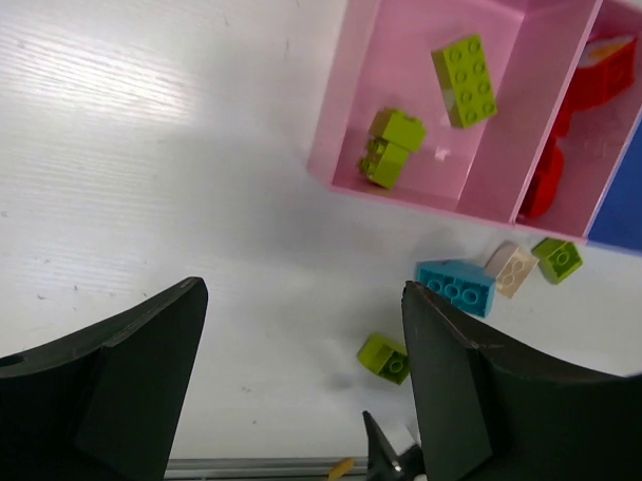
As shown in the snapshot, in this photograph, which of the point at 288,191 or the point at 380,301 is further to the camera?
the point at 380,301

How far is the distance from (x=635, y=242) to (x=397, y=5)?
290 millimetres

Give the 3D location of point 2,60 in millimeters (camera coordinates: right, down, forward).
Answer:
(-207, -117, 264)

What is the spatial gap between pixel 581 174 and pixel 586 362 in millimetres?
264

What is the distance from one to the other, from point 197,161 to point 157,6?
0.106 metres

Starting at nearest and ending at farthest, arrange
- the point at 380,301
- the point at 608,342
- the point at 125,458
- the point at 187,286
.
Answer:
the point at 125,458
the point at 187,286
the point at 380,301
the point at 608,342

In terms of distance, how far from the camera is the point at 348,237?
1.194 ft

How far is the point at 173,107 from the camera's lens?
29.7cm

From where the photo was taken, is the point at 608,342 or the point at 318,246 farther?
the point at 608,342

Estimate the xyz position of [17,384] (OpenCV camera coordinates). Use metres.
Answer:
(-0.043, 0.020, 0.057)

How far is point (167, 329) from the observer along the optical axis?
0.368 feet

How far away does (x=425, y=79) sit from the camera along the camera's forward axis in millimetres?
332

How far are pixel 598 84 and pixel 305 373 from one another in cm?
33.7

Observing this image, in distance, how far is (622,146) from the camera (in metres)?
0.316

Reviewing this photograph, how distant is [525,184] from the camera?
0.306 metres

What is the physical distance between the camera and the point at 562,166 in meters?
0.351

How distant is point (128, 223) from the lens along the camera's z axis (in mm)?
315

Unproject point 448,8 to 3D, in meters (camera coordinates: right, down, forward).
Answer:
(0.098, -0.178, 0.318)

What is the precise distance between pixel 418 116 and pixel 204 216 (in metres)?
0.192

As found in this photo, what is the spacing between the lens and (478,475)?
79 mm

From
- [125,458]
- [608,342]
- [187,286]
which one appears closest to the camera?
[125,458]

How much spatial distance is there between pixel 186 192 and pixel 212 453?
261 mm

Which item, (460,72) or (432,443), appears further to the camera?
(460,72)
